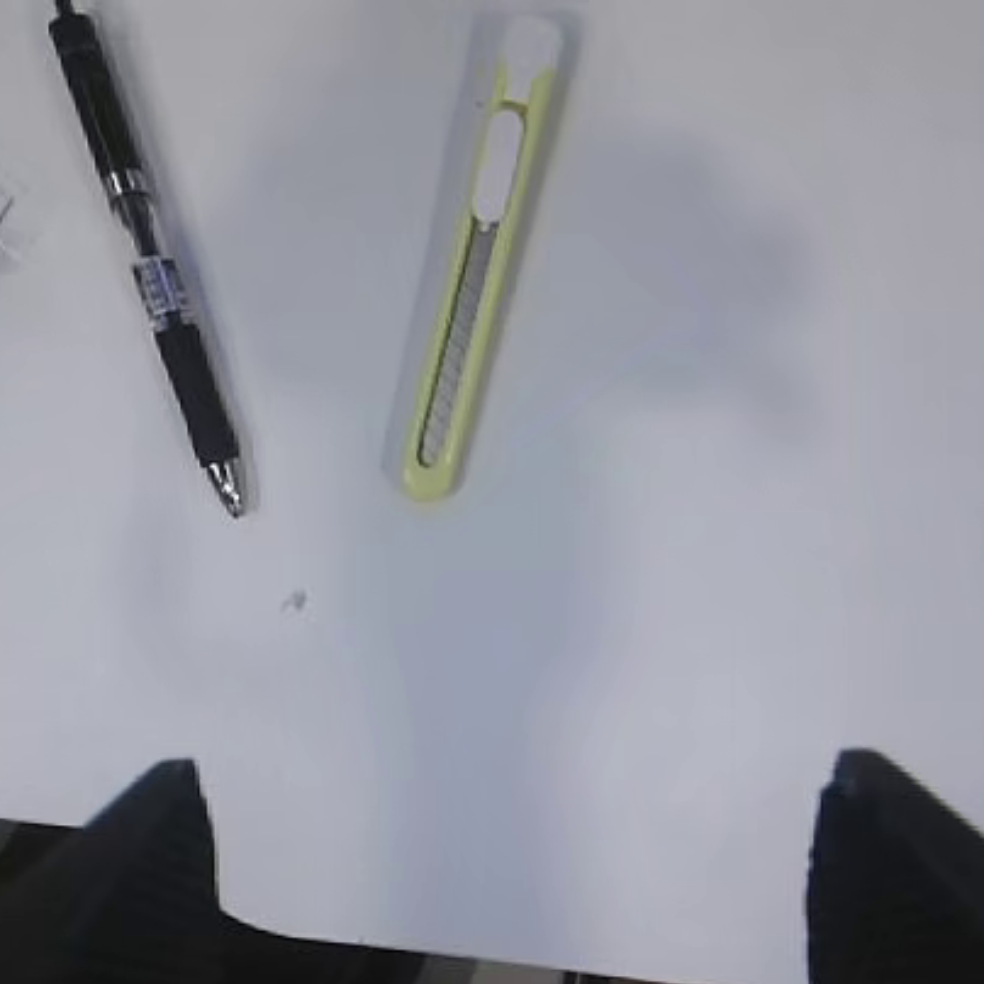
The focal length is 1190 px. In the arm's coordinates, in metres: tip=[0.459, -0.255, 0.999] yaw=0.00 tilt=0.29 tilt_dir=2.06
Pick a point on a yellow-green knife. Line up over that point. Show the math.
Yellow-green knife: at (476, 293)
Where the gripper would land: (595, 501)
Error right in the picture: about -0.032 m
Error up in the picture: about 0.055 m
Picture right, in the arm's axes = (cos(yaw), sin(yaw)) = (cos(0.00), sin(0.00)) = (1.000, 0.000)
Picture up, in the arm's axes = (-sin(yaw), cos(yaw)) = (0.000, 1.000)
Move = error right * picture right + error up * picture up = -0.032 * (1.000, 0.000) + 0.055 * (0.000, 1.000) = (-0.032, 0.055) m
Target = tip + move = (0.459, -0.255) + (-0.032, 0.055) = (0.427, -0.200) m
Length of the move = sqrt((-0.032)^2 + 0.055^2) = 0.064 m
Lined up already (within 0.02 m)? 0.064 >= 0.02, so no
